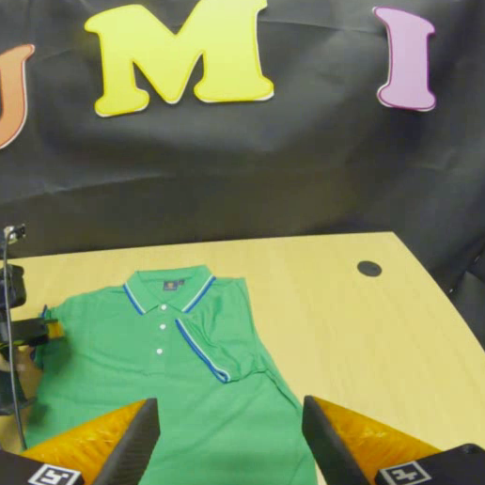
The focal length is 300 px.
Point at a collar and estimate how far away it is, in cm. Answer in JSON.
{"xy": [147, 283], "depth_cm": 58.7}
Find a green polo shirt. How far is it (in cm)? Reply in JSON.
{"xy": [160, 342], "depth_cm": 46.3}
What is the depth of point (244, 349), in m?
0.442
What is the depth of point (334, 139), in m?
0.542
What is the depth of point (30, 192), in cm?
56.7
